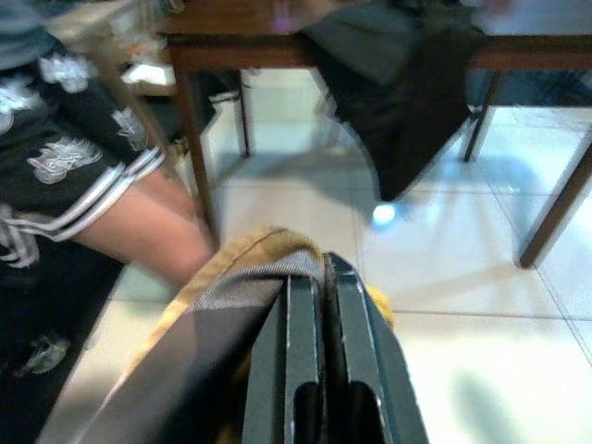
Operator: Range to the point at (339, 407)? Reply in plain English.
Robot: The camera is 68mm from the point at (339, 407).
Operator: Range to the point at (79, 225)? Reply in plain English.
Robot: The camera is 476mm from the point at (79, 225).
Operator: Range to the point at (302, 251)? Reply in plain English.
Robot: The camera is 107mm from the point at (302, 251).
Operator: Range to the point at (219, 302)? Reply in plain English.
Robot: The camera is 87mm from the point at (219, 302).
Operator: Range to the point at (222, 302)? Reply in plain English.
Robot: The camera is 87mm from the point at (222, 302).
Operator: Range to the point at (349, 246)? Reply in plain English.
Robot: The camera is 1345mm from the point at (349, 246).
